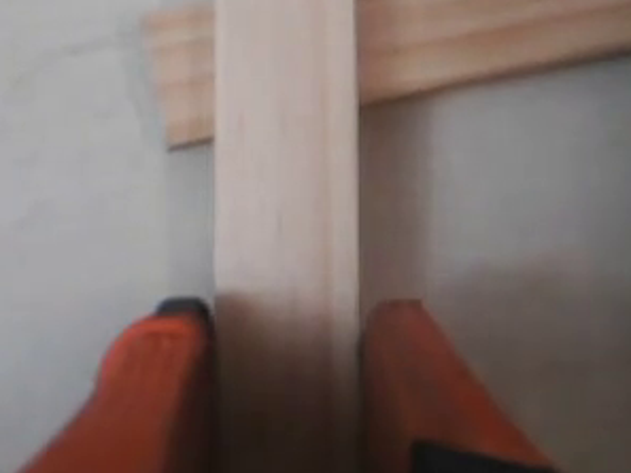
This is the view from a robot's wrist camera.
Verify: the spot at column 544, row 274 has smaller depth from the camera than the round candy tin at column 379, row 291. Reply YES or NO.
not found
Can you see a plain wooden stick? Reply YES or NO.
YES
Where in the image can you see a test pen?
no test pen in this image
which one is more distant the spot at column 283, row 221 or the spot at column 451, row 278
the spot at column 451, row 278
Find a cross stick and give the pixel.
column 519, row 18
